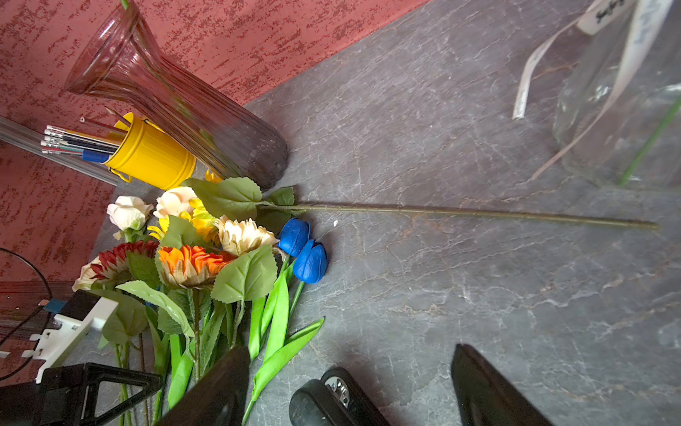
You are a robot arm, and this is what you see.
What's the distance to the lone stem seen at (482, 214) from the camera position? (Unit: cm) It's roughly 23.2 cm from the lens.
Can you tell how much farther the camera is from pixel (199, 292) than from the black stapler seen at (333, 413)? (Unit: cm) I'd say 12.4 cm.
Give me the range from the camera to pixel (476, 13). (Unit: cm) The camera is 31.4 cm from pixel (476, 13).
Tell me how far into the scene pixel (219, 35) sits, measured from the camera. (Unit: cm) The camera is 42.9 cm from pixel (219, 35).
